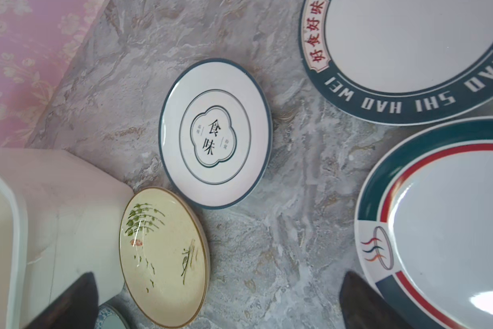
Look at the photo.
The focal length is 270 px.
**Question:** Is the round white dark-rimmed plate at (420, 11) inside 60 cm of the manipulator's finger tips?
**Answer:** Yes.

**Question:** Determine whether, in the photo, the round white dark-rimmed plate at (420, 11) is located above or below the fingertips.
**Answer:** Above.

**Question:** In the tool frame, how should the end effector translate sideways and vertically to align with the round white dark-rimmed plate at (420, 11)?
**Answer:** Right 18.0 cm / up 7.1 cm.

